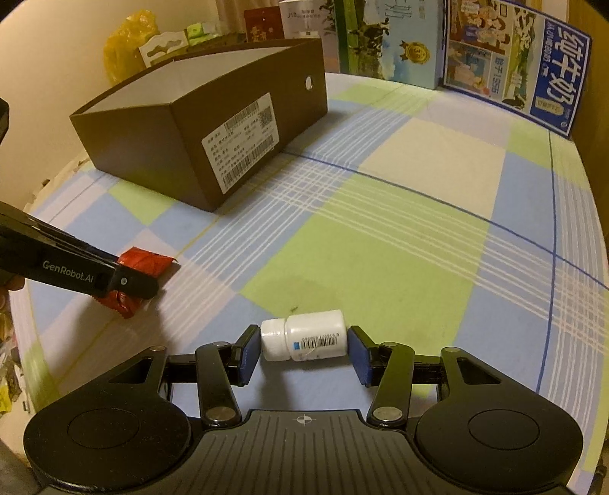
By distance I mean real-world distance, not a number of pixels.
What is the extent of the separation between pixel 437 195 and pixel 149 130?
27.8cm

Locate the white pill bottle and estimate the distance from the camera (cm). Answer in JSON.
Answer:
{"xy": [304, 340], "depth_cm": 13.4}

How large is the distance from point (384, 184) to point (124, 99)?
0.471m

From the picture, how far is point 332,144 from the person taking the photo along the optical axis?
1.047ft

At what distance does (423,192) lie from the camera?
25.2 centimetres

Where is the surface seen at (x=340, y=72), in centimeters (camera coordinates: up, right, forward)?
(40.1, 8.1, 50.1)

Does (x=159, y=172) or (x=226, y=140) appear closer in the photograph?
(x=226, y=140)

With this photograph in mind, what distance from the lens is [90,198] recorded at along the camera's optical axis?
330 millimetres

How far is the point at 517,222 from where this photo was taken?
8.49 inches

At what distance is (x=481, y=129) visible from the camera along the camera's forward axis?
325 millimetres

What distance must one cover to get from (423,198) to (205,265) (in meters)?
0.205

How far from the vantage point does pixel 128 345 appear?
184 mm

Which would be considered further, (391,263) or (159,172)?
(159,172)

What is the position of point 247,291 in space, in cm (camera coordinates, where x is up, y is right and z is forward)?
(-2.1, -4.0, 20.6)

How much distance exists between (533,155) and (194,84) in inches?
23.27

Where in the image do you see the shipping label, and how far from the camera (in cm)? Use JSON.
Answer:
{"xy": [243, 137], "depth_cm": 25.5}

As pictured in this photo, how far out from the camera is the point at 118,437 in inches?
1.64

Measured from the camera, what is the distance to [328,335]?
0.134 metres

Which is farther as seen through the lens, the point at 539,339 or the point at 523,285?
the point at 523,285
